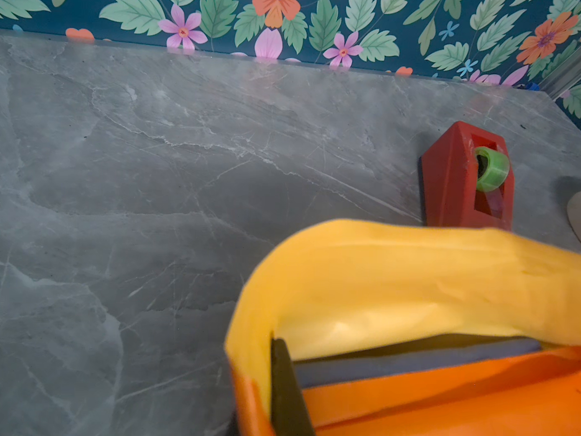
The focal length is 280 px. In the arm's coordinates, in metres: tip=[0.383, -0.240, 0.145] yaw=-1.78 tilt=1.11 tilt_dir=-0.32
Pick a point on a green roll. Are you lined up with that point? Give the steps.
Green roll: pixel (493, 162)
Going straight down, the gripper lands at: (229, 388)
Offset right in the picture ≈ 0.232 m
Offset up in the picture ≈ 0.168 m
Picture right, in the arm's axes = (cos(yaw), sin(yaw)) = (cos(-1.78), sin(-1.78)) = (-0.208, -0.978)
Picture up, in the arm's axes = (-sin(yaw), cos(yaw)) = (0.978, -0.208)
Move = offset right × picture right + offset up × picture up = 0.232 × (-0.208, -0.978) + 0.168 × (0.978, -0.208) = (0.116, -0.262) m
New position = tip + move = (0.383, -0.240) + (0.116, -0.262) = (0.499, -0.502) m
Length of the move = √(0.116² + (-0.262)²) = 0.287 m
Lined up (within 0.02 m)? 0.287 ≥ 0.02, so no
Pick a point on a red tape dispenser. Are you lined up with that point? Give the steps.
Red tape dispenser: pixel (468, 176)
Going straight down, the gripper lands at: (229, 388)
Offset right in the picture ≈ 0.213 m
Offset up in the picture ≈ 0.161 m
Picture right, in the arm's axes = (cos(yaw), sin(yaw)) = (cos(-1.78), sin(-1.78)) = (-0.208, -0.978)
Picture up, in the arm's axes = (-sin(yaw), cos(yaw)) = (0.978, -0.208)
Move = offset right × picture right + offset up × picture up = 0.213 × (-0.208, -0.978) + 0.161 × (0.978, -0.208) = (0.113, -0.242) m
New position = tip + move = (0.383, -0.240) + (0.113, -0.242) = (0.496, -0.482) m
Length of the move = √(0.113² + (-0.242)²) = 0.267 m
Lined up (within 0.02 m)? 0.267 ≥ 0.02, so no
